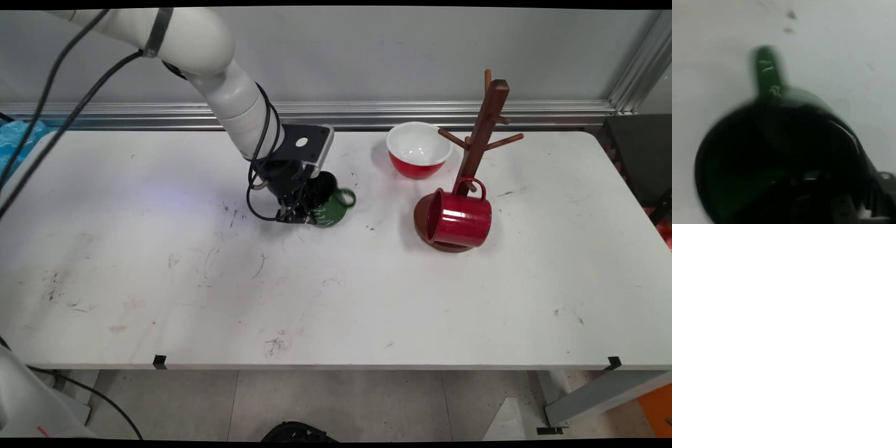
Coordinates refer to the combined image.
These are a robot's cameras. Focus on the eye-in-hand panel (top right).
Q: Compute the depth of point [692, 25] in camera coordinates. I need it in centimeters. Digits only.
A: 26.4
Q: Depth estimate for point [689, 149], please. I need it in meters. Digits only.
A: 0.264
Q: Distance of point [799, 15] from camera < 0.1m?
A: no
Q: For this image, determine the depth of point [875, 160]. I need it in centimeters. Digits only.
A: 23.2
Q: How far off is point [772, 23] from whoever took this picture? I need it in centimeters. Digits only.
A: 24.9
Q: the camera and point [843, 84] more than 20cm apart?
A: yes
